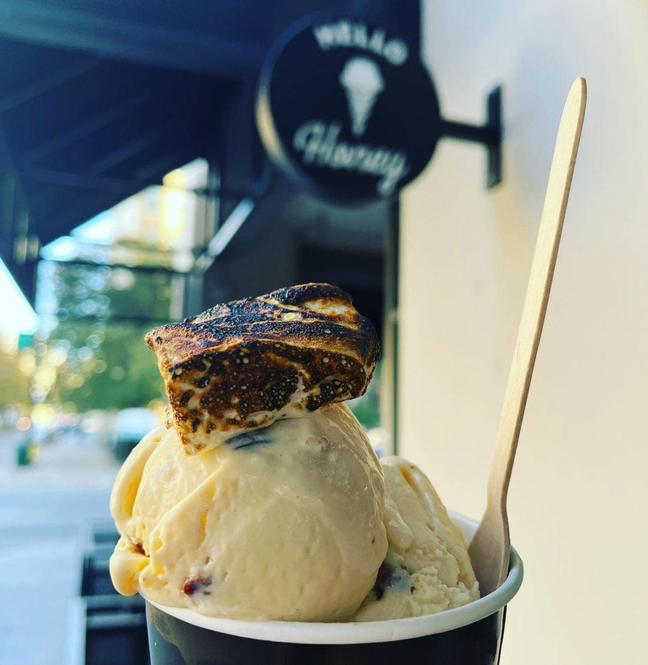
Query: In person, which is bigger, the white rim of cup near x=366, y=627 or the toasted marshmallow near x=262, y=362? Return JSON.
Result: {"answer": "white rim of cup"}
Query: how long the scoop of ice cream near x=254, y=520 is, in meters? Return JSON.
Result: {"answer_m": 0.061}
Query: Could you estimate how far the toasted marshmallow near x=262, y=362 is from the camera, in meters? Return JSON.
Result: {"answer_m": 0.192}
